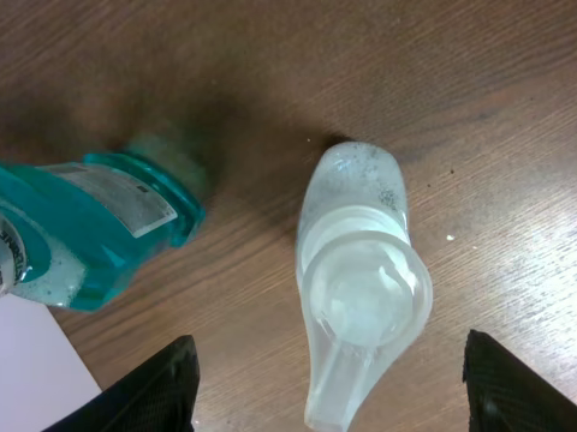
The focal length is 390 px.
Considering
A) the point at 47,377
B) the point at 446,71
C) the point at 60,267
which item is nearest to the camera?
the point at 60,267

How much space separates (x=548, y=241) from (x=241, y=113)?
0.227 metres

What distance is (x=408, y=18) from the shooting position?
0.236 metres

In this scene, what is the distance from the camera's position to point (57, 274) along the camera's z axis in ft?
0.465

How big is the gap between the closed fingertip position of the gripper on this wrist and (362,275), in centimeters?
2.4

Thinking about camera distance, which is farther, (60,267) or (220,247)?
(220,247)

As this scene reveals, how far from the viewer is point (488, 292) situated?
0.266 meters

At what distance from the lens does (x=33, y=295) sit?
14.3 cm

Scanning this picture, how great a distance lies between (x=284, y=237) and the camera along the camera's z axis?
0.884 ft

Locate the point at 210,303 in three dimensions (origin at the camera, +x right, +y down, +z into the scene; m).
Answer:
(-0.055, 0.062, 0.284)

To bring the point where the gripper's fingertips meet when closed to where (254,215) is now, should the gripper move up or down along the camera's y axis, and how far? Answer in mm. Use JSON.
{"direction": "up", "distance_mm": 35}

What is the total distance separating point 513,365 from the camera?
0.071m

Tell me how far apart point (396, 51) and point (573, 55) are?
11.3 centimetres

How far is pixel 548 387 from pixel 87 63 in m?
0.290

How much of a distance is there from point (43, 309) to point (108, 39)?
189mm

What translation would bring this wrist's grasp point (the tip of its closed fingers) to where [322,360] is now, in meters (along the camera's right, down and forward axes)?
(0.002, 0.005, 0.011)

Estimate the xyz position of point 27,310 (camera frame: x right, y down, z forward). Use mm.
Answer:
(-174, 63, 272)

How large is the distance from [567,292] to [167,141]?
29.7 centimetres

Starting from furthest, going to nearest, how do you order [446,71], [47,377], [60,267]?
1. [47,377]
2. [446,71]
3. [60,267]

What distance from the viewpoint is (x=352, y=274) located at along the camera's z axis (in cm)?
10.4

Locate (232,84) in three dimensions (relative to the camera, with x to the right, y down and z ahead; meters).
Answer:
(-0.035, -0.084, 0.253)

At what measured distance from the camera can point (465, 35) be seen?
235 millimetres

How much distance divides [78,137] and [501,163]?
281 millimetres

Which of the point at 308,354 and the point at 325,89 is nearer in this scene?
the point at 325,89

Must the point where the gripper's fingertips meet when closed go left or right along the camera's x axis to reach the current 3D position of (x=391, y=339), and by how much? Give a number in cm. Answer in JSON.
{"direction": "right", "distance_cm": 2.1}

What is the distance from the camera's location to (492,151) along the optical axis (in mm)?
248
